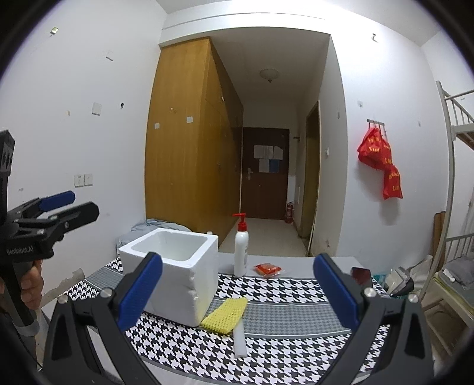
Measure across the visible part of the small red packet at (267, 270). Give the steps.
Physical span ≈ 8.8 cm
Opposite edges: (254, 270), (282, 270)
Span in the image = 282 - 254 = 28 px
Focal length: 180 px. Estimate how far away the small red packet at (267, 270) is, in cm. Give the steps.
Distance from the camera = focal length × physical span / span in the image = 180 × 8.8 / 28 = 56.6 cm
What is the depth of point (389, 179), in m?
1.097
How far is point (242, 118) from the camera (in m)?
3.682
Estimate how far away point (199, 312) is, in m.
0.318
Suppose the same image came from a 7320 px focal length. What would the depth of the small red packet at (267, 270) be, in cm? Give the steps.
Distance from the camera = focal length × physical span / span in the image = 7320 × 8.8 / 28 = 2300.6 cm
